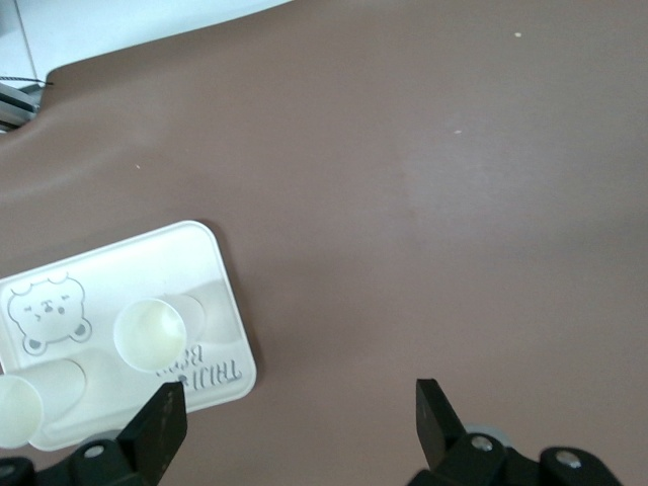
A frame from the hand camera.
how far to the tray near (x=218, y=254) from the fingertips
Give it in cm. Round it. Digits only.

33

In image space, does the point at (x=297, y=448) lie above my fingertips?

no

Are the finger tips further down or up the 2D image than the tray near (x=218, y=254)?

down

